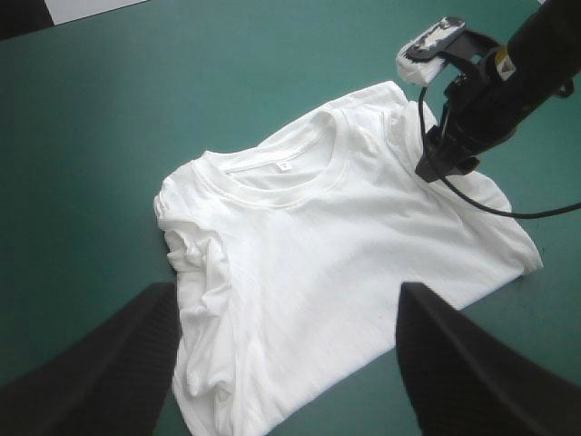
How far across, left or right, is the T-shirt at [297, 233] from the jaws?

Right 13 mm

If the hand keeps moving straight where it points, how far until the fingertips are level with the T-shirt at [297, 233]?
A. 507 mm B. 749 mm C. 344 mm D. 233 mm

C

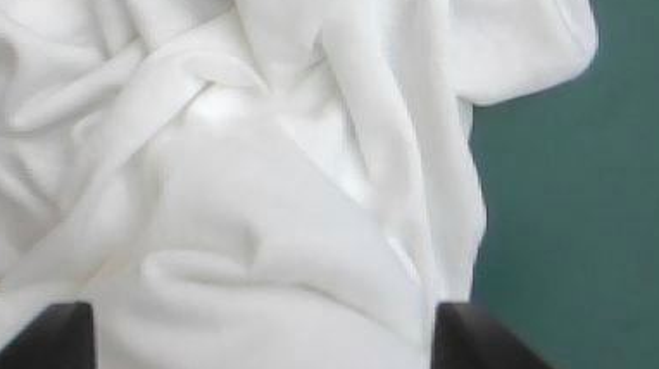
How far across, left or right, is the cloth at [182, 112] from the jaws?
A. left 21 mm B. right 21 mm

A

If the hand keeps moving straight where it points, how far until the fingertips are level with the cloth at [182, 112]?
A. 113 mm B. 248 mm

A

